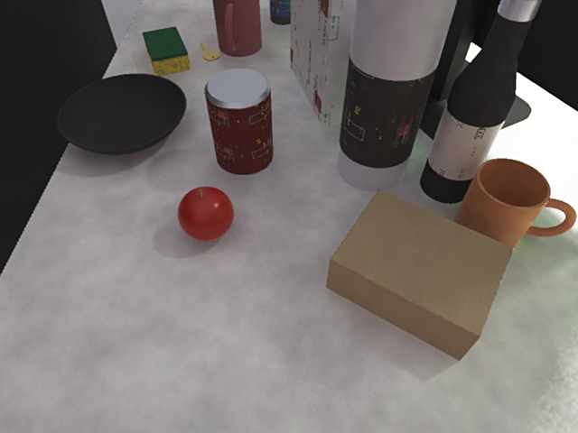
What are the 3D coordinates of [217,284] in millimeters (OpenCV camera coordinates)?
(-74, 70, 441)

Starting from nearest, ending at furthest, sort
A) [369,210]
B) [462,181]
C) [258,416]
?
[258,416] → [369,210] → [462,181]

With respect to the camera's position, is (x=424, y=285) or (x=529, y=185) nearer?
(x=424, y=285)

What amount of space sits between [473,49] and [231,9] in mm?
412

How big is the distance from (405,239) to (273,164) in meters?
0.214

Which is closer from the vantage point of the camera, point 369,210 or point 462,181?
point 369,210

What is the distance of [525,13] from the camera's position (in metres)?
0.348

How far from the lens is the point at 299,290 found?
1.431ft

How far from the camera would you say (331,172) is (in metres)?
0.543

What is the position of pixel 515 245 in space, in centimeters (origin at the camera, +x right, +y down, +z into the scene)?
(24.5, 3.2, 46.2)

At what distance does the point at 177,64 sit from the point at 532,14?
50.0 cm

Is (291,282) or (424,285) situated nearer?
(424,285)

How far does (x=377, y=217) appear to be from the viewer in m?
0.427

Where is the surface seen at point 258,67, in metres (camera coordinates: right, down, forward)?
(-0.049, -0.243, 0.694)

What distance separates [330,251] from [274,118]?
23.9cm

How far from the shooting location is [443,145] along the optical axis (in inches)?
18.07

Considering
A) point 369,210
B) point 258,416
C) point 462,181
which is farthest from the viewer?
point 462,181

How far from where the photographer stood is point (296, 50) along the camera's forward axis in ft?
2.090

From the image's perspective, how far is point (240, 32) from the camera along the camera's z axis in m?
0.680

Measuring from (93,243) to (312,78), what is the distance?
35.4 centimetres

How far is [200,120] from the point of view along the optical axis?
60.8 centimetres

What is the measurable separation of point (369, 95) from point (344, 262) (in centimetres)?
16.8

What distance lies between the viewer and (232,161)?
1.698ft
